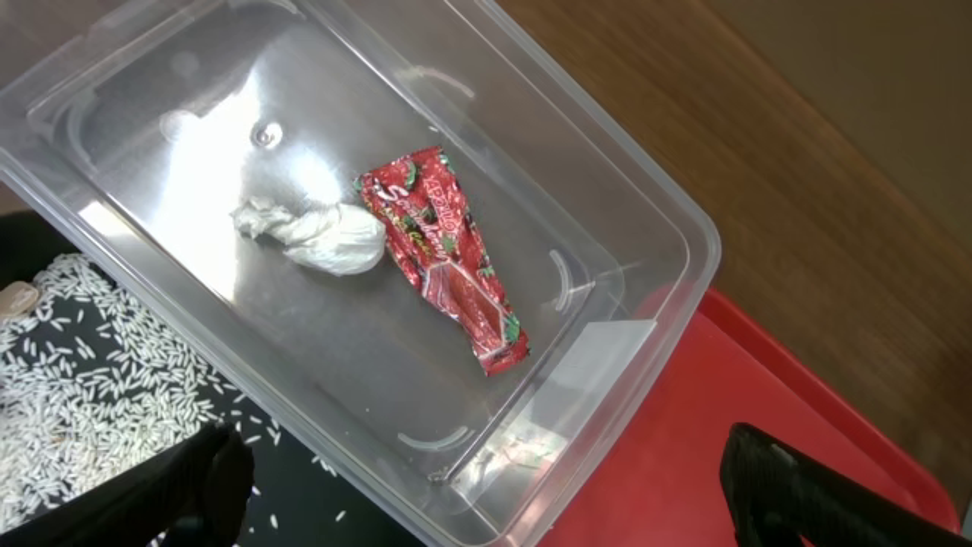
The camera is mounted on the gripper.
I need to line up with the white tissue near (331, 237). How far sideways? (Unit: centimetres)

Left by 7.7 centimetres.

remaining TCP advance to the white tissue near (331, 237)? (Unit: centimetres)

15.7 centimetres.

